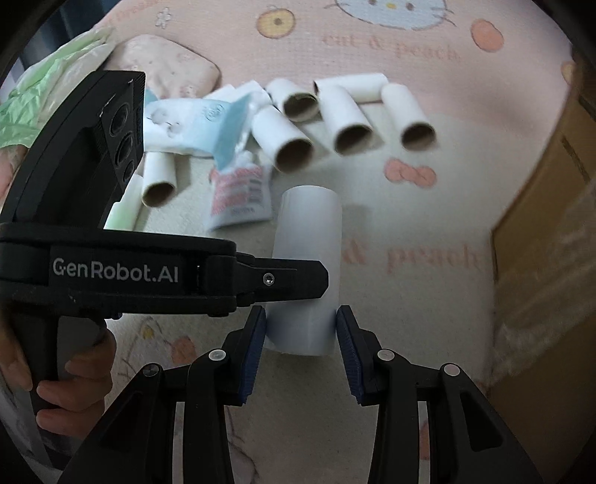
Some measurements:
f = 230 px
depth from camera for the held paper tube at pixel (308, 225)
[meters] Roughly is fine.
0.12 m
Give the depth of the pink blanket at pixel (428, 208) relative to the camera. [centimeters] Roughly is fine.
18 cm
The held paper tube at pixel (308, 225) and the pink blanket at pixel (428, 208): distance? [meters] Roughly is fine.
0.13 m
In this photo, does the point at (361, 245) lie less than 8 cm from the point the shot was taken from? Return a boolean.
false
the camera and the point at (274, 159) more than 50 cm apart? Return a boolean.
false
